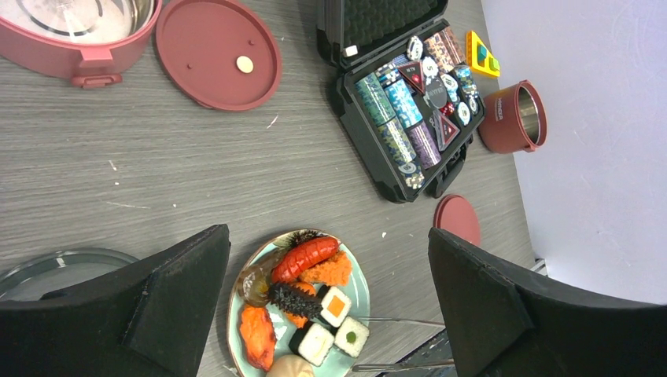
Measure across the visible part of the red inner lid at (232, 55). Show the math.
Actual span ≈ 14.2 cm
Edge pixels: (160, 55), (279, 55)
Span in pixels = 279 - 160 = 119 px
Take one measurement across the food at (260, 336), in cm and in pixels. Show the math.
Actual span ≈ 3.3 cm
Edge pixels: (244, 341), (274, 333)
Span in pixels = sqrt((274 - 244)^2 + (341 - 333)^2) = 31 px
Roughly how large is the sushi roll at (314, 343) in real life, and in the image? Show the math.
Actual span ≈ 4.6 cm
Edge pixels: (295, 331), (328, 352)
Span in pixels = sqrt((328 - 295)^2 + (352 - 331)^2) = 39 px
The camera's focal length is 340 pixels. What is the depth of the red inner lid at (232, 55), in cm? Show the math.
Depth = focal length * actual span / span in pixels = 340 * 14.2 / 119 = 40.6 cm
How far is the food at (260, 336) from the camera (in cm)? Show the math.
Depth = focal length * actual span / span in pixels = 340 * 3.3 / 31 = 36.2 cm
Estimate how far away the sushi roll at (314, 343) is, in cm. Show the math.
Depth = focal length * actual span / span in pixels = 340 * 4.6 / 39 = 40.1 cm
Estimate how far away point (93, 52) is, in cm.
26.8
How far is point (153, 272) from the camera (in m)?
0.090
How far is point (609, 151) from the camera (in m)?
0.734
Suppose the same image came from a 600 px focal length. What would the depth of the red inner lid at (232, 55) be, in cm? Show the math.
Depth = focal length * actual span / span in pixels = 600 * 14.2 / 119 = 71.6 cm
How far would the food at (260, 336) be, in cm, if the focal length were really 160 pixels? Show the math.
Depth = focal length * actual span / span in pixels = 160 * 3.3 / 31 = 17.0 cm
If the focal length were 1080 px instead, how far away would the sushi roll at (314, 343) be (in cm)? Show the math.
Depth = focal length * actual span / span in pixels = 1080 * 4.6 / 39 = 127.4 cm
